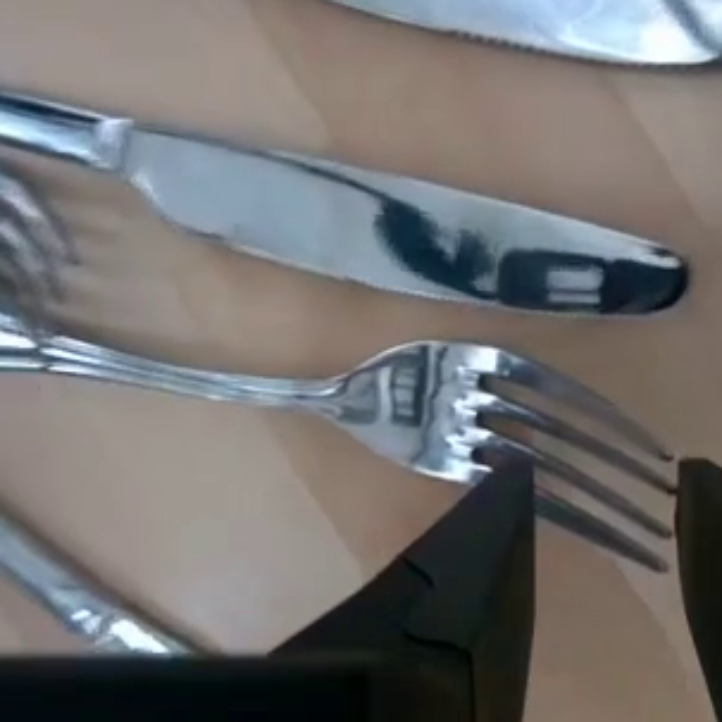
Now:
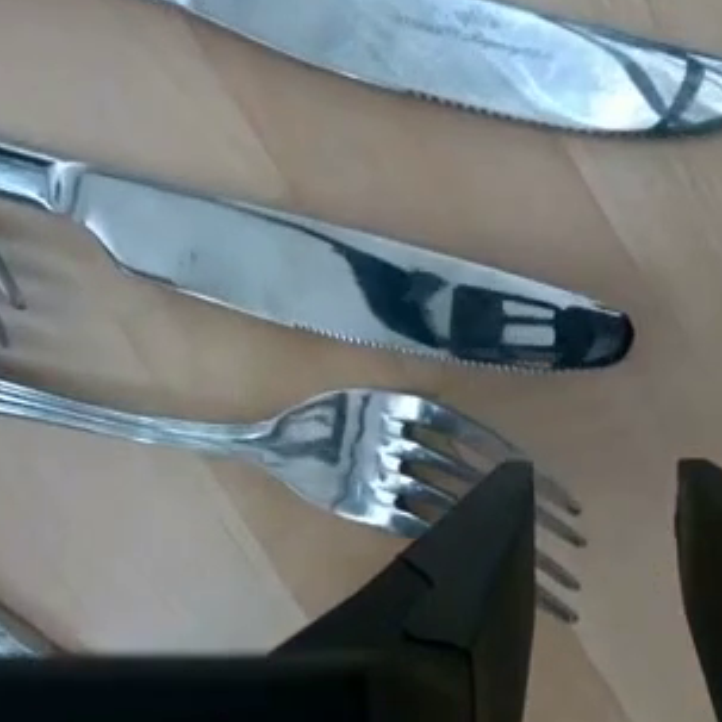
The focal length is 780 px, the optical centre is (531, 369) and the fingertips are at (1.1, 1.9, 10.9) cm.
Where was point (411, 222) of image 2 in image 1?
[458, 167]
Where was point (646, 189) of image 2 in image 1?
[702, 124]
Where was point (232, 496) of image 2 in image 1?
[297, 453]
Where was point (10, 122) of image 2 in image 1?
[58, 81]
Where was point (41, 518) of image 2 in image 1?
[113, 477]
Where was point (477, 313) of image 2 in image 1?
[525, 266]
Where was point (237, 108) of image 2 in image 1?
[276, 55]
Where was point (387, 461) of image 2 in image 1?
[463, 415]
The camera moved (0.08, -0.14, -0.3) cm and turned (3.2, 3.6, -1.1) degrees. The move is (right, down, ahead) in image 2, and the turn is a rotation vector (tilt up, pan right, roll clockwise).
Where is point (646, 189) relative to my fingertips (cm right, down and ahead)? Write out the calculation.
Match in image 1: (702, 124)
Lens distortion: small
With the camera's turn undone = (702, 124) rotated by (-3.2, -3.6, 1.1) degrees = (653, 176)
Parallax in y = 176 − 189 = -13 px
Pixels from centre = 176 − 369 = -193 px
Depth = (focal length × move down − pixels from centre × move ahead) ÷ parallax = (780 × (-0.14) − (-193) × (-0.3)) ÷ (-13) = (-109.2 − 57.9) ÷ (-13) = -167.1 ÷ (-13) = 12.9 cm
Right of the camera = (x − centre x) × depth ÷ focal length = (646 − 531) × 12.9 ÷ 780 = 1.9 cm
Down from the camera = (y − centre y) × depth ÷ focal length = (189 − 369) × 12.9 ÷ 780 = -3.0 cm
From the fingertips = (right, down, depth) − fingertips = (1.9, -3.0, 12.9) − (1.1, 1.9, 10.9) = (0.8, -4.9, 2.0) cm
Between the fingers? no
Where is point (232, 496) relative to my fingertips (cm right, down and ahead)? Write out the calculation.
Match in image 1: (297, 453)
Lens distortion: small
With the camera's turn undone = (297, 453) rotated by (-3.2, -3.6, 1.1) degrees = (238, 495)
Parallax in x = 238 − 232 = 6 px, too small to triangulate
Estimated depth ≈ 16.1 cm
Right of the camera = (x − centre x) × depth ÷ focal length = (232 − 531) × 16.1 ÷ 780 = -6.2 cm
Down from the camera = (y − centre y) × depth ÷ focal length = (496 − 369) × 16.1 ÷ 780 = 2.6 cm
From the fingertips = (right, down, depth) − fingertips = (-6.2, 2.6, 16.1) − (1.1, 1.9, 10.9) = (-7.3, 0.7, 5.2) cm
Between the fingers? no
